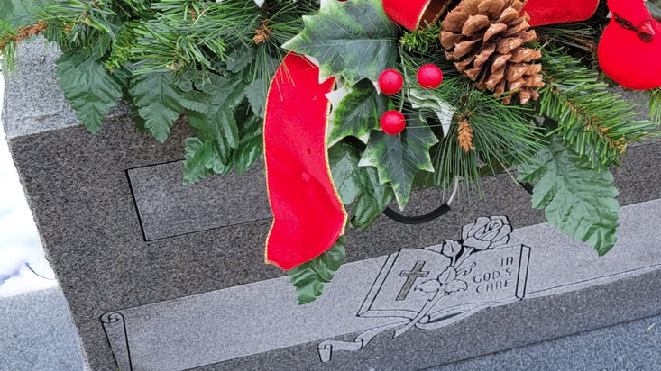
Is the distance from the camera to pixel (601,370) smaller than the distance from the camera to the evergreen greenery?
=> nope
Are the camera and the pine sprig at (590,112) separated by more than 500 millimetres?
=> yep
Tell me the distance from the camera to the pine cone at (493,45). Roughly is fine.
=> Roughly 920 millimetres from the viewpoint.
Pick the farther one: pixel (163,249) or pixel (476,25).
=> Pixel (163,249) is more distant.
